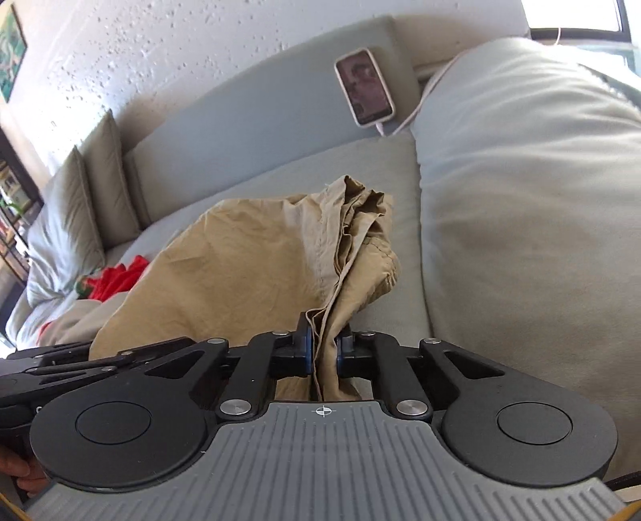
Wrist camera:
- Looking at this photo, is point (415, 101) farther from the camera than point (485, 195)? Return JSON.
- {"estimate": true}
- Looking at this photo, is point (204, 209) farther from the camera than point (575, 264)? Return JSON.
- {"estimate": true}
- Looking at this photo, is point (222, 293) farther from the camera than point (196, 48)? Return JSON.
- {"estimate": false}
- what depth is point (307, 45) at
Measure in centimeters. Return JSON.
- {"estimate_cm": 54.1}
